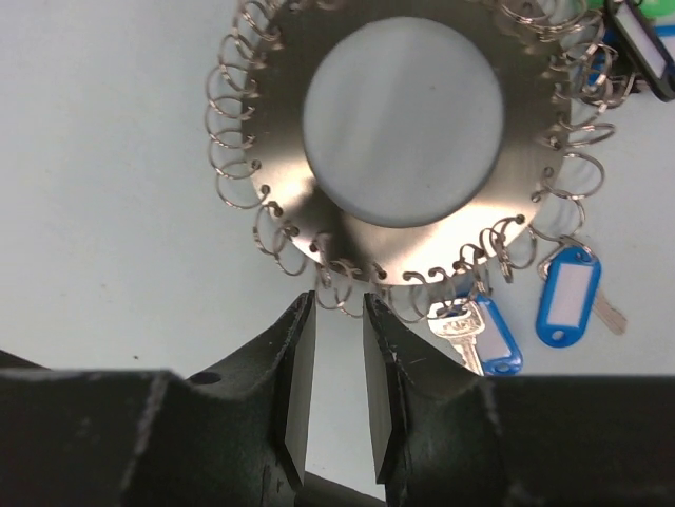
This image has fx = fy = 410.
Is the blue tag near column 571, row 289 less than 0.04 m wide? True or false?
True.
In terms of the image's left and right, which way does the blue tag near column 571, row 289 go to reach the metal disc near column 312, row 31?
Left.
Starting at the blue tag near column 571, row 289 in the picture, would you move down or up to reach the metal disc near column 312, row 31?
Up.
